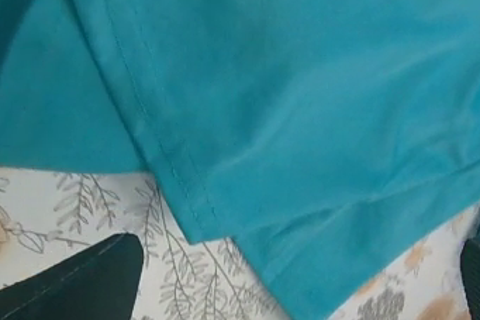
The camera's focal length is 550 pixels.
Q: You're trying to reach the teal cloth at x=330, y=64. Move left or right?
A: right
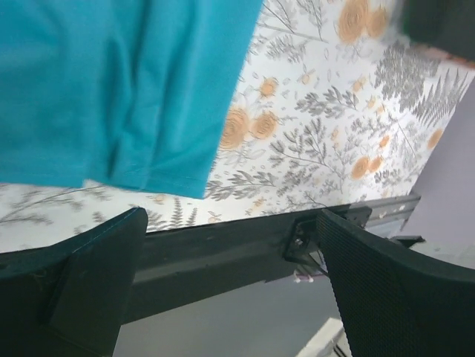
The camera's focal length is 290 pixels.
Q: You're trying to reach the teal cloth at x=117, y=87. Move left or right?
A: left
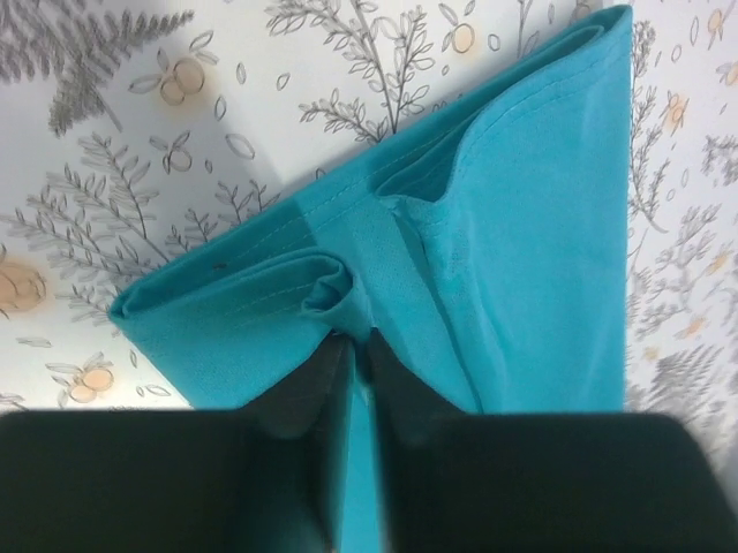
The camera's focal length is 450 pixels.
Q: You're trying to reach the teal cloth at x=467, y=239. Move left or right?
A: right
